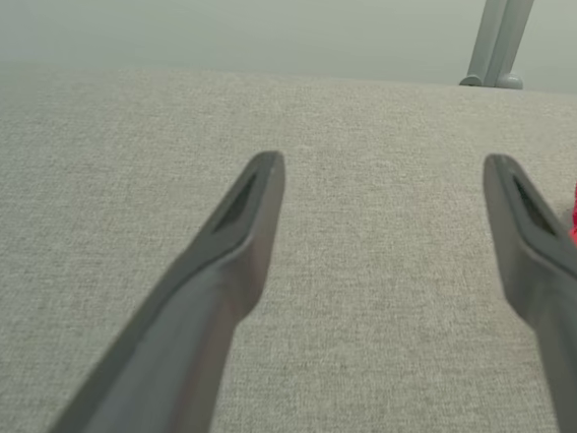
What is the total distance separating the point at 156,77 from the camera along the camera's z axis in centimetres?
40.3

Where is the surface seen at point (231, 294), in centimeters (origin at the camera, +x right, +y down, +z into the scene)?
(-0.9, 1.2, 8.4)

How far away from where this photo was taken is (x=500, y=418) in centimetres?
19.7

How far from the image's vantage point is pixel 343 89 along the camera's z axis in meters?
0.40

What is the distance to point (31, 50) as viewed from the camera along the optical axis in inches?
28.11

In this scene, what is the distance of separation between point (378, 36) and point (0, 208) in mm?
539

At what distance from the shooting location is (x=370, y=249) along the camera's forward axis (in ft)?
0.84

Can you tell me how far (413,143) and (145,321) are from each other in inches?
11.12

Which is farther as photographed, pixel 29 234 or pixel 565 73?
pixel 565 73

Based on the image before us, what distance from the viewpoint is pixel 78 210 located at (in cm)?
27.7

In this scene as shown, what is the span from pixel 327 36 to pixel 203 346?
0.66 meters

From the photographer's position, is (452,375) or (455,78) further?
(455,78)

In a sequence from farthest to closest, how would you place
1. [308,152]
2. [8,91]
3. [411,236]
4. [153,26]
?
[153,26], [8,91], [308,152], [411,236]

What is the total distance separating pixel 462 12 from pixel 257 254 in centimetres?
66.7

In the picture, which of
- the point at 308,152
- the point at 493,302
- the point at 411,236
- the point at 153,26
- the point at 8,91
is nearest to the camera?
the point at 493,302

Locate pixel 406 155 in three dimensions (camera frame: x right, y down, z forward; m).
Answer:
(0.078, -0.040, 0.319)

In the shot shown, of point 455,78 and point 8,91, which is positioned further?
point 455,78

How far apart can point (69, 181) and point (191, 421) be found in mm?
251

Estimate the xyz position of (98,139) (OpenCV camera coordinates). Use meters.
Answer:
(-0.118, -0.049, 0.324)

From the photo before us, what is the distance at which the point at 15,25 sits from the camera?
690 mm

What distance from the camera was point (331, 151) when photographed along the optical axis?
0.32 meters

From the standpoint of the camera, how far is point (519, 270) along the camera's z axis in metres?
0.08

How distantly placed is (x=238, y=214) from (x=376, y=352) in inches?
5.67
